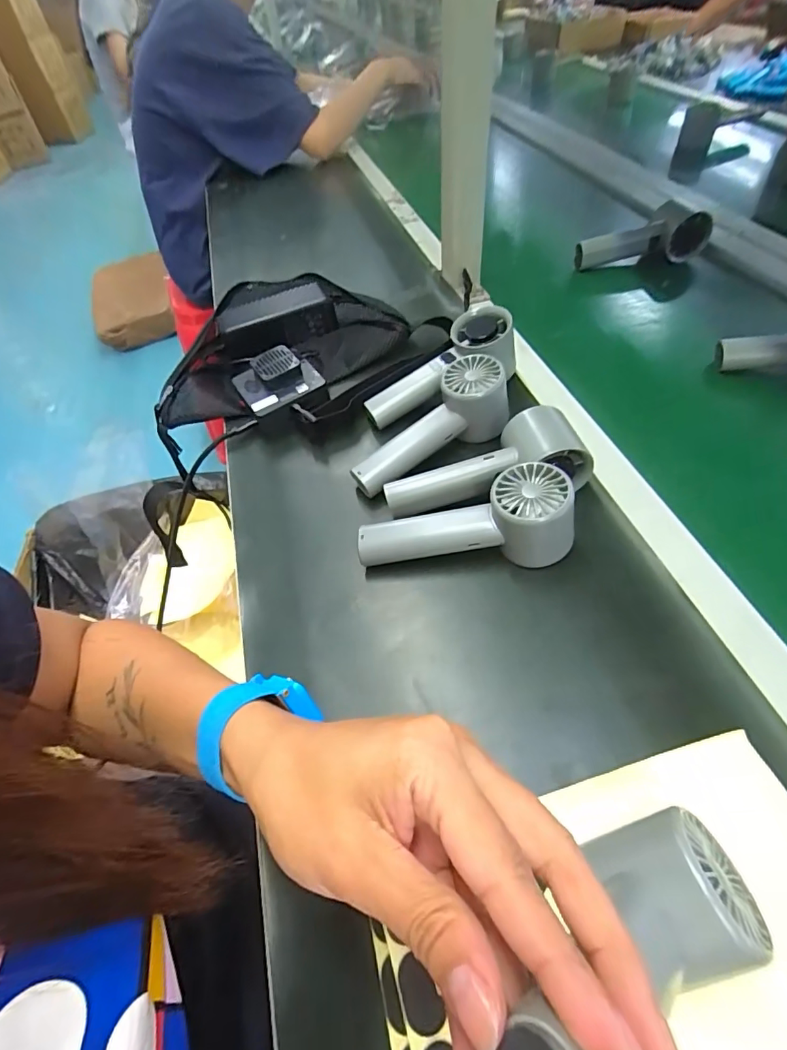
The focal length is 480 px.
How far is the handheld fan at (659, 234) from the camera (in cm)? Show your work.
Edge pixels: (577, 243), (713, 229)
True size ≈ 17.0 cm
Size in pixels = √((713 − 577)² + (243 − 229)²) = 137 px
Distance from the camera = focal length × true size / size in pixels = 480 × 17.0 / 137 = 59.6 cm
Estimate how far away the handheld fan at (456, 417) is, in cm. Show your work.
Edge pixels: (497, 360), (368, 498)
True size ≈ 16.9 cm
Size in pixels = √((497 − 368)² + (498 − 360)²) = 189 px
Distance from the camera = focal length × true size / size in pixels = 480 × 16.9 / 189 = 42.9 cm
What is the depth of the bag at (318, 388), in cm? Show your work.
Edge pixels: (158, 436), (452, 319)
True size ≈ 33.8 cm
Size in pixels = √((452 − 158)² + (436 − 319)²) = 316 px
Distance from the camera = focal length × true size / size in pixels = 480 × 33.8 / 316 = 51.3 cm
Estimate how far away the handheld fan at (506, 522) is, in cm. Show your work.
Edge pixels: (358, 533), (575, 533)
True size ≈ 16.2 cm
Size in pixels = 575 − 358 = 217 px
Distance from the camera = focal length × true size / size in pixels = 480 × 16.2 / 217 = 35.8 cm
